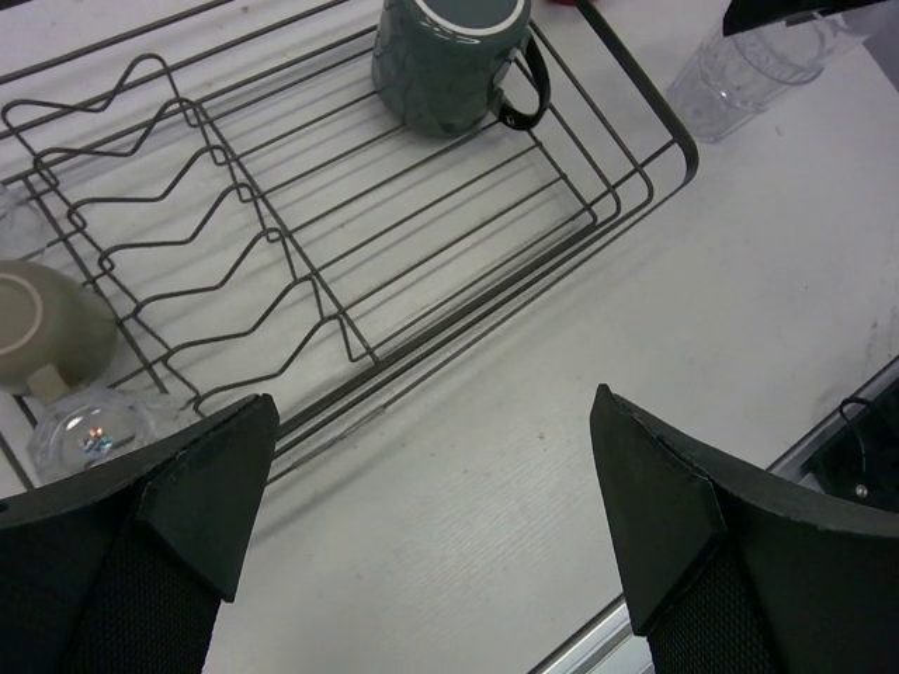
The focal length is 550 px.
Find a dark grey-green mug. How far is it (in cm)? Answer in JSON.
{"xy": [444, 52], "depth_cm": 30.5}
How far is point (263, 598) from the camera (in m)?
0.313
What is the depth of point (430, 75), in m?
0.323
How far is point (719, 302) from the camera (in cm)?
43.1
